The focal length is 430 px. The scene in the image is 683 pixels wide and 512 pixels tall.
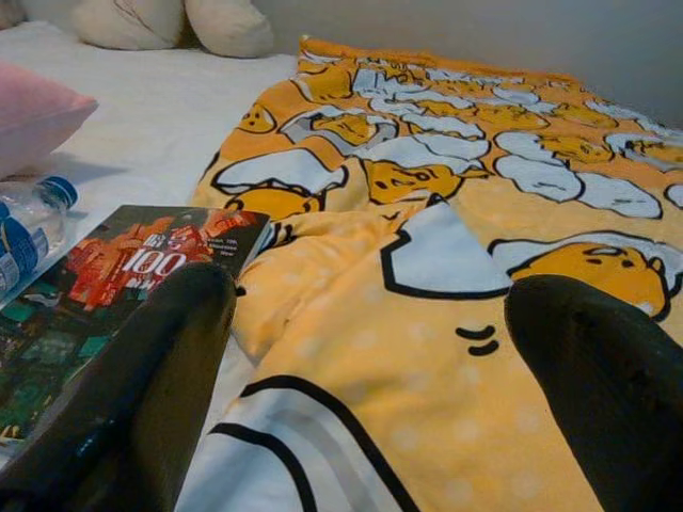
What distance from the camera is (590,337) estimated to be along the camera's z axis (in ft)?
0.24

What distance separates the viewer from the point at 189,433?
75 millimetres

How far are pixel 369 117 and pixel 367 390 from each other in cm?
56.7

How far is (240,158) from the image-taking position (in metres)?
0.49

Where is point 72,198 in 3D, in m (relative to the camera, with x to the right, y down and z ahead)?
(-0.238, -0.050, 0.376)

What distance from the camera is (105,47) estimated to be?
3.357ft

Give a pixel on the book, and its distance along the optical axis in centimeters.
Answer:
(118, 267), 30.6 centimeters

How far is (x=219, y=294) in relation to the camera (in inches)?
3.67

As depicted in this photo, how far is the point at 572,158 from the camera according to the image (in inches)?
24.68

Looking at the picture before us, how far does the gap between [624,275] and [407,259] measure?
23.0 cm

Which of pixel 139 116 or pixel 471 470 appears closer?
pixel 471 470

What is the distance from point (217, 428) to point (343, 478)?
6.2cm

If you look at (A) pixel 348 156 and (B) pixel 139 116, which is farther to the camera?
(B) pixel 139 116

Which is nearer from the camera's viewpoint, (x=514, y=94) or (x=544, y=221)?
(x=544, y=221)

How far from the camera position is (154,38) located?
1.04m

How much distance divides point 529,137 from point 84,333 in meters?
0.68

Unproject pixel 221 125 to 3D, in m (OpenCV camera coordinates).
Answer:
(-0.180, -0.193, 0.636)

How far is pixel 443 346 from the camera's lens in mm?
216
